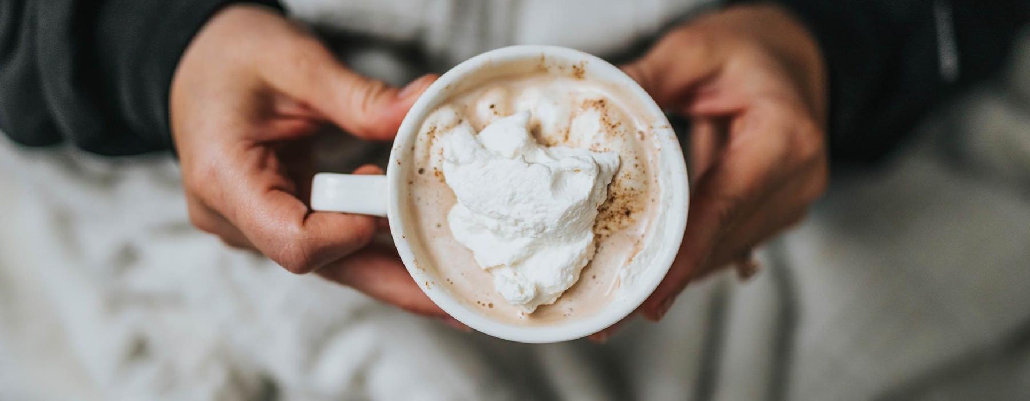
Determine the physical width of the whipped cream dollop. In cm, please. Tell me briefly.
Around 5.5 centimetres, I'd say.
Determine the physical width of the white ceramic mug. In cm, please. Tell me briefly.
Around 9.2 centimetres, I'd say.
Camera distance of the whipped cream dollop, in cm? Tell me briefly.
Close to 23.4 centimetres.
